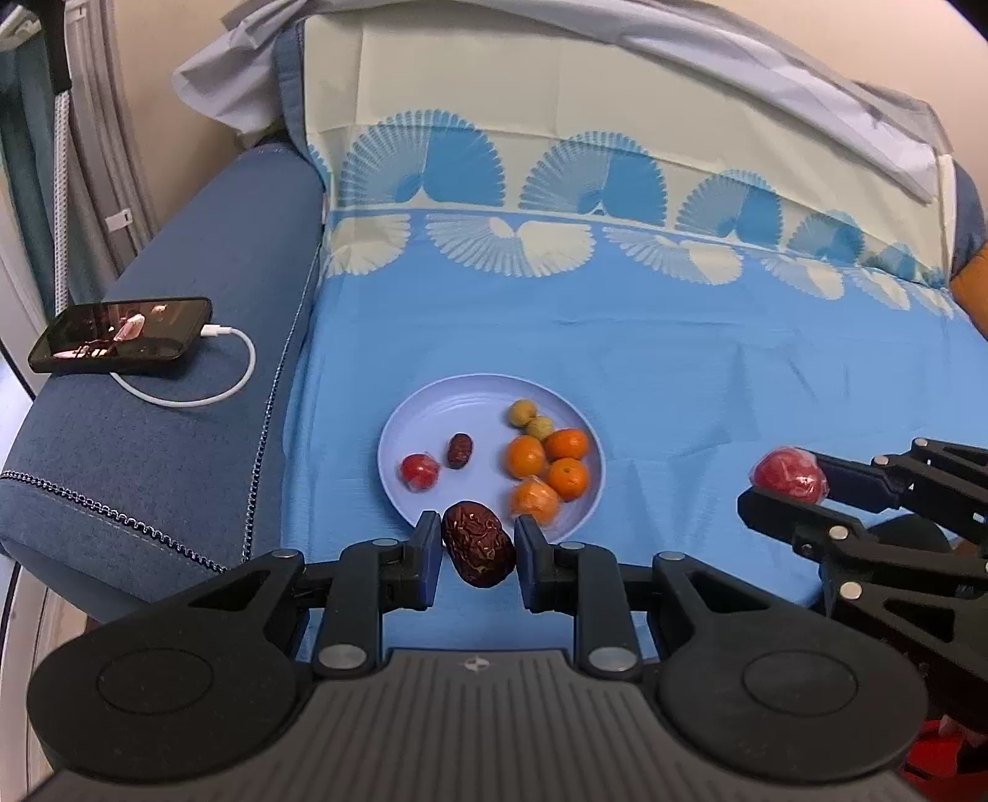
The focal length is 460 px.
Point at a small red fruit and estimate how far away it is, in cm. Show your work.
Pixel: (420, 472)
Edge pixels: (398, 473), (439, 473)
Span in the image = 439 − 398 = 41 px
Actual span ≈ 3.5 cm
Depth = focal length × actual span / span in the image = 460 × 3.5 / 41 = 39.3 cm
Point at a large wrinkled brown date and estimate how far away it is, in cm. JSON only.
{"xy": [479, 543], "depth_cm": 13.3}
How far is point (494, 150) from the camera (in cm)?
65.3
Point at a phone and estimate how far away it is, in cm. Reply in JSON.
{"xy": [121, 335], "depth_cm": 26.2}
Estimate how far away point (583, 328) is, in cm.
57.4
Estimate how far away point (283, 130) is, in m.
0.638
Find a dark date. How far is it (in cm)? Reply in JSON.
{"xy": [459, 451], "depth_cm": 40.8}
